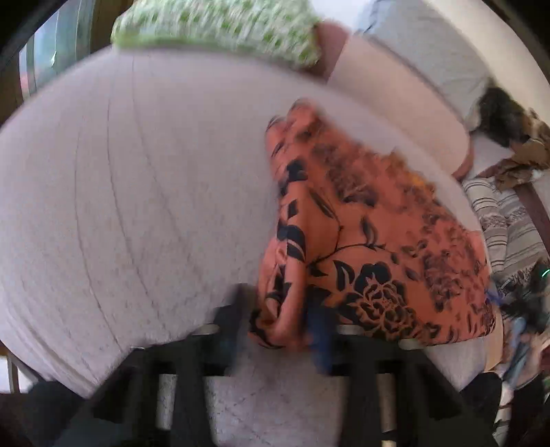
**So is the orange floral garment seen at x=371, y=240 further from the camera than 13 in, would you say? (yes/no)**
no

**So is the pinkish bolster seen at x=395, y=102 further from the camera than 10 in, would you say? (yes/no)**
yes

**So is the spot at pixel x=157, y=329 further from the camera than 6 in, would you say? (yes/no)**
no

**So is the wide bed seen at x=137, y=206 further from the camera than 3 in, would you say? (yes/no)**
yes

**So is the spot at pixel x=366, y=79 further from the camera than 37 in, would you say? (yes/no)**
no

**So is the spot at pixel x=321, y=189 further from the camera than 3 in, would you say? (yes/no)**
yes

